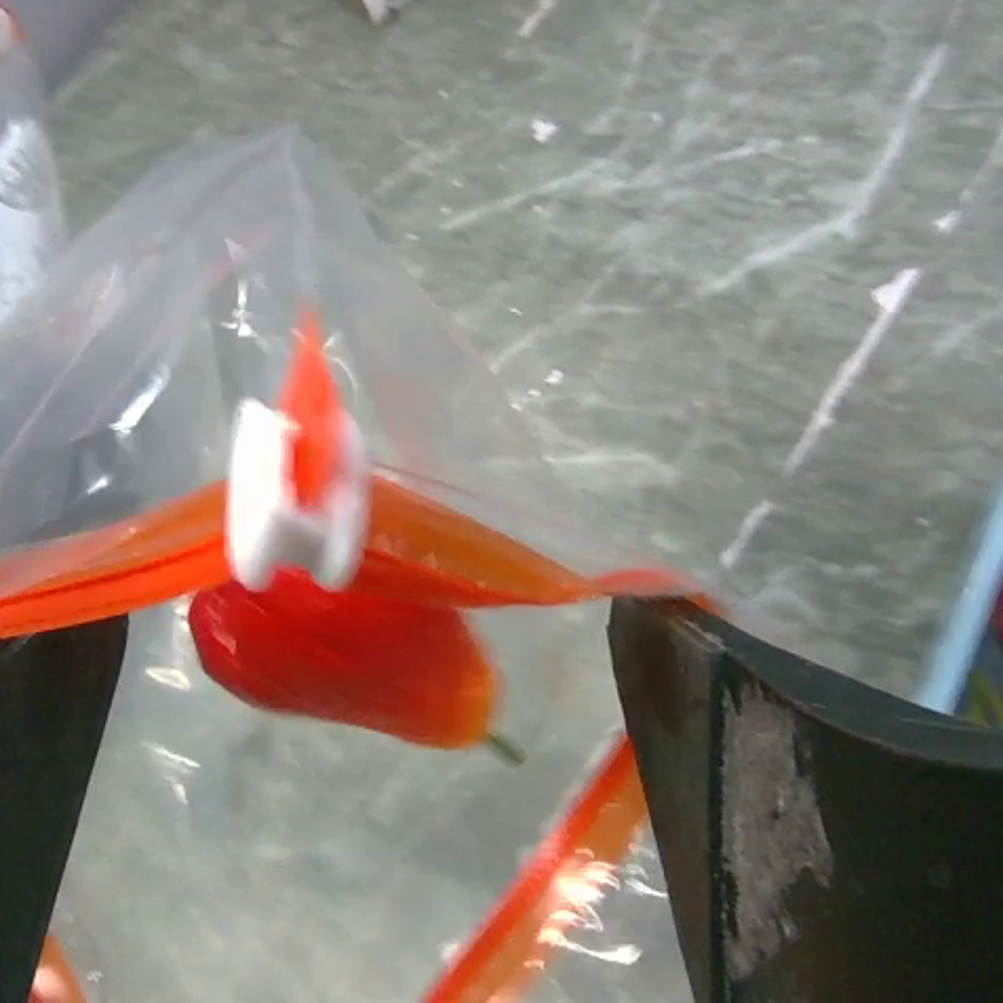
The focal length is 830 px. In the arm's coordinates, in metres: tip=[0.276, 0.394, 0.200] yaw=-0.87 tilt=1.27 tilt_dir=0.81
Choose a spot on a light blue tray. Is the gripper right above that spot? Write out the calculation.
Light blue tray: at (985, 563)
Spot straight below the gripper: (550, 704)
Error right in the image ≈ 0.127 m
Error up in the image ≈ 0.021 m
Image right, in the arm's axes = (cos(yaw), sin(yaw)) = (cos(-0.87), sin(-0.87)) = (0.645, -0.764)
Image up, in the arm's axes = (-sin(yaw), cos(yaw)) = (0.764, 0.645)
Move = error right × image right + error up × image up = 0.127 × (0.645, -0.764) + 0.021 × (0.764, 0.645) = (0.098, -0.083) m
Target = tip + move = (0.276, 0.394) + (0.098, -0.083) = (0.374, 0.311) m
Distance to move = √(0.098² + (-0.083)²) = 0.128 m
Lined up (within 0.02 m)? 0.128 ≥ 0.02, so no
